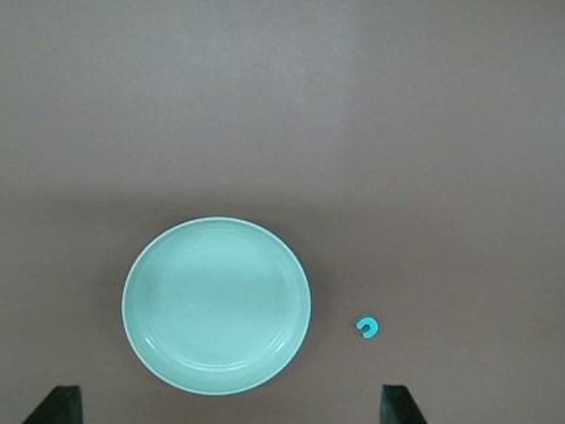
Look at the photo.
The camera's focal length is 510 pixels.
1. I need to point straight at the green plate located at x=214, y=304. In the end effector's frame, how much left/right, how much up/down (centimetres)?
The gripper should go 4.5 centimetres left and 8.0 centimetres down.
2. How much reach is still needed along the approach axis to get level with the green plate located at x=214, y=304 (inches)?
The green plate located at x=214, y=304: 15.1 inches.
